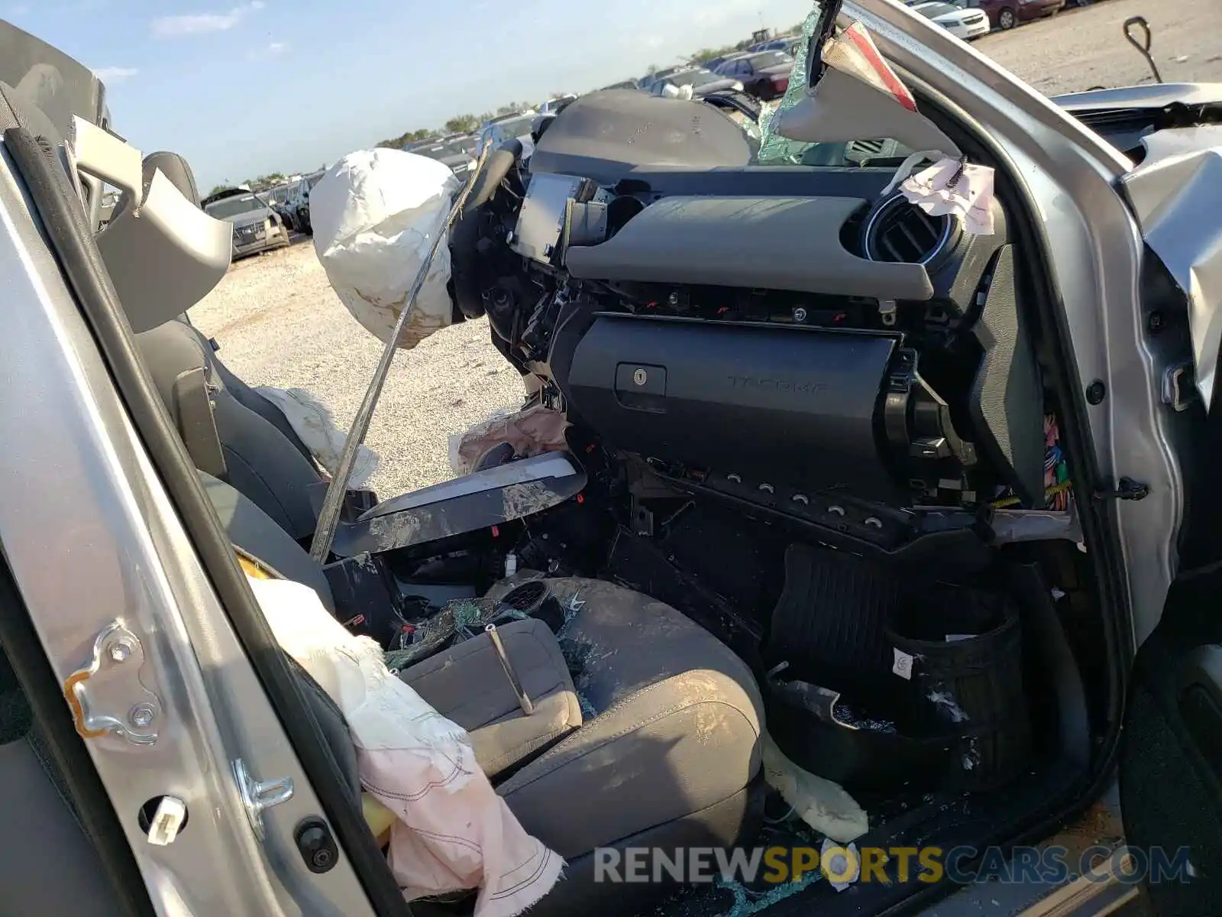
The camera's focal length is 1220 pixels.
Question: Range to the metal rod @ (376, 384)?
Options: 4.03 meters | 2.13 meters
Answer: 2.13 meters

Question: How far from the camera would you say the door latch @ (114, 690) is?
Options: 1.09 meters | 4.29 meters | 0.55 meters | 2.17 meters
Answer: 1.09 meters

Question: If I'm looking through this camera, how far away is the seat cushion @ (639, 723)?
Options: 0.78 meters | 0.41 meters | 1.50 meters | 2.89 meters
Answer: 1.50 meters

